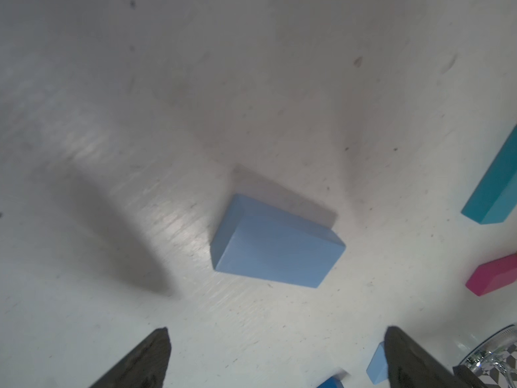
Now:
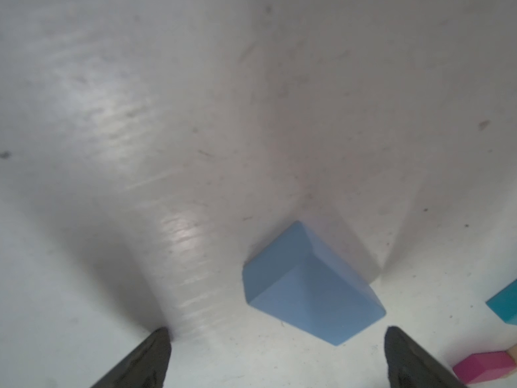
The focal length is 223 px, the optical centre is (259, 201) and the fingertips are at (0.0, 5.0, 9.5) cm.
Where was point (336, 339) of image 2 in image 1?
[312, 281]
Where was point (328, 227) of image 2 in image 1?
[265, 191]
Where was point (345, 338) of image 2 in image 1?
[320, 279]
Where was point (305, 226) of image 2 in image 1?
[244, 196]
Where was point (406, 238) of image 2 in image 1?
[345, 178]
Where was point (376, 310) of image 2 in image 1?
[335, 247]
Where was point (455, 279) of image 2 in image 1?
[414, 199]
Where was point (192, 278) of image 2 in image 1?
[174, 266]
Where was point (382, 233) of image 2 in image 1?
[317, 180]
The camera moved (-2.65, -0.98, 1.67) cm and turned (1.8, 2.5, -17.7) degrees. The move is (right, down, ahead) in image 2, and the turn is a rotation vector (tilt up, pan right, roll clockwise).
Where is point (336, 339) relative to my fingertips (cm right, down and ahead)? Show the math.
Same point in image 1: (312, 281)
Lens distortion: small
Corrected for the turn = (312, 281) rotated by (-1.8, -2.5, 17.7) degrees = (275, 299)
Shift in x = 275 − 336 = -61 px
Pixels from centre = 275 − 259 = 16 px
Depth = (focal length × move right − pixels from centre × move ahead) ÷ shift = (223 × (-2.65) − 16 × 1.67) ÷ (-61) = (-590.95 − 26.72) ÷ (-61) = -617.67 ÷ (-61) = 10.1 cm
Right of the camera ≈ 3.5 cm
Down from the camera ≈ 5.9 cm
Offset = (right, down, depth) − fingertips = (3.5, 5.9, 10.1) − (0.0, 5.0, 9.5) = (3.5, 0.9, 0.6) cm
Between the fingers? maybe
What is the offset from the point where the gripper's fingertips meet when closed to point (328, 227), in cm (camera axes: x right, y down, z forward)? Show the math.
Same point in image 1: (265, 191)
Lens distortion: small
Corrected for the turn = (265, 191) rotated by (-1.8, -2.5, 17.7) degrees = (257, 199)
Shift in x = 257 − 328 = -71 px
Pixels from centre = 257 − 259 = -2 px
Depth = (focal length × move right − pixels from centre × move ahead) ÷ shift = (223 × (-2.65) − (-2) × 1.67) ÷ (-71) = (-590.95 − (-3.34)) ÷ (-71) = -587.61 ÷ (-71) = 8.3 cm
Right of the camera = (x − centre x) × depth ÷ focal length = (328 − 259) × 8.3 ÷ 223 = 2.6 cm
Down from the camera = (y − centre y) × depth ÷ focal length = (227 − 201) × 8.3 ÷ 223 = 1.0 cm
Offset = (right, down, depth) − fingertips = (2.6, 1.0, 8.3) − (0.0, 5.0, 9.5) = (2.6, -4.0, -1.2) cm
Between the fingers? no
